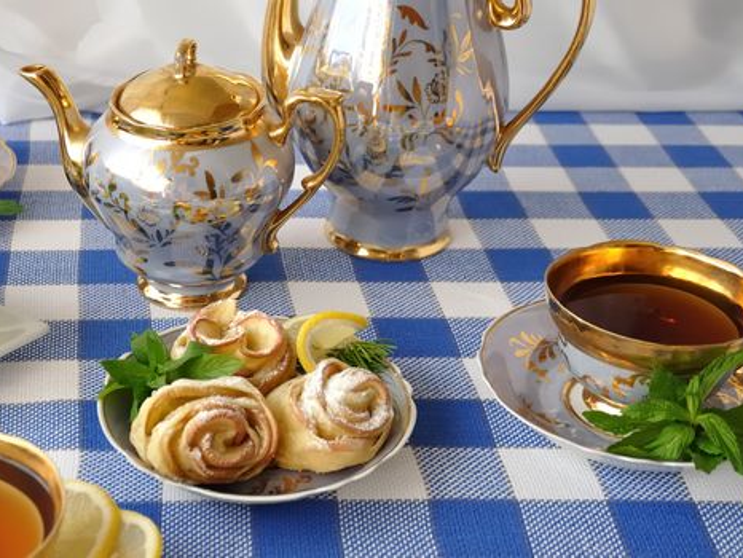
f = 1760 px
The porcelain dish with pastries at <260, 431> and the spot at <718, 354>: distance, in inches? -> 8.6 inches
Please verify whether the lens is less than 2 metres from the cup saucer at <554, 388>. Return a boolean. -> true
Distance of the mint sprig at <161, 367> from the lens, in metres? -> 0.846 metres
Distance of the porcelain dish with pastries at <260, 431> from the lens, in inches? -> 32.0 inches
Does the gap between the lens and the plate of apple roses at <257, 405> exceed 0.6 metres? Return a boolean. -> true
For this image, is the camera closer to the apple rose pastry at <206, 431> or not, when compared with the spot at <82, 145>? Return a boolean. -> true
